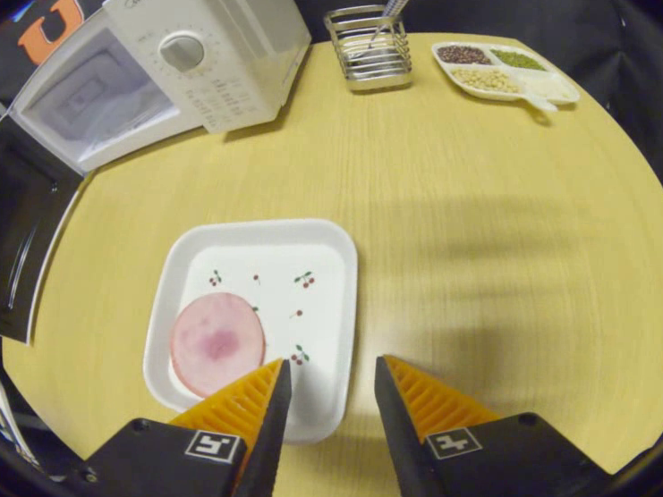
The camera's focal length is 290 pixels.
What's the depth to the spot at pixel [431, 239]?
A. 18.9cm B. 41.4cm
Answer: A
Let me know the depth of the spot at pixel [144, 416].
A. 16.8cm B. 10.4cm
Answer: A
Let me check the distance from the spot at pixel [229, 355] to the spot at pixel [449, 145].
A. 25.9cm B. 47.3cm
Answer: A
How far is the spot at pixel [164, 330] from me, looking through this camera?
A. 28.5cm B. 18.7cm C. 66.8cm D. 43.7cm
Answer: B
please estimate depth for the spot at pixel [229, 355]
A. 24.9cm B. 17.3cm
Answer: B
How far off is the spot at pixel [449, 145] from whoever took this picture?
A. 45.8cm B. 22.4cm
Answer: B
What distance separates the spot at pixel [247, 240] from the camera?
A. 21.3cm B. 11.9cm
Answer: A
